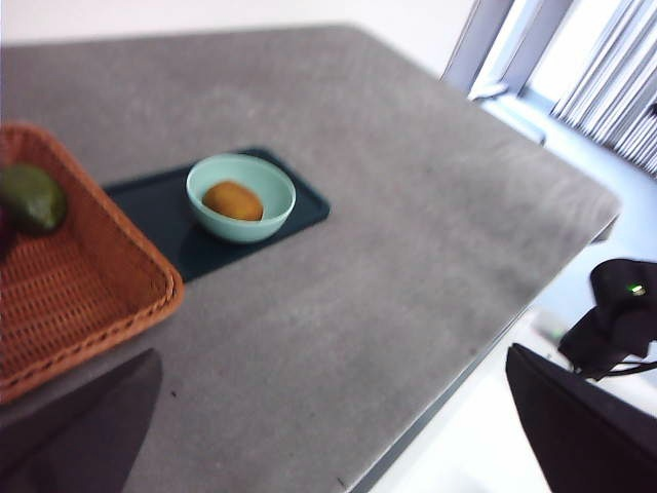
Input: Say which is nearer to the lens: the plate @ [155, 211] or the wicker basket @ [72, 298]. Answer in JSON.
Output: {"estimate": "wicker basket"}
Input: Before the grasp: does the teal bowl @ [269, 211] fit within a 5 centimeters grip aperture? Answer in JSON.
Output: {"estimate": false}
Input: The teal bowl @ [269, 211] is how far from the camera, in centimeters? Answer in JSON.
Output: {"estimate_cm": 57}
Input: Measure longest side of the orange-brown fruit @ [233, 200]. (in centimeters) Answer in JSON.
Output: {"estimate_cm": 7}
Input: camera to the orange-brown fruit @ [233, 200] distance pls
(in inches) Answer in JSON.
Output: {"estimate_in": 21}
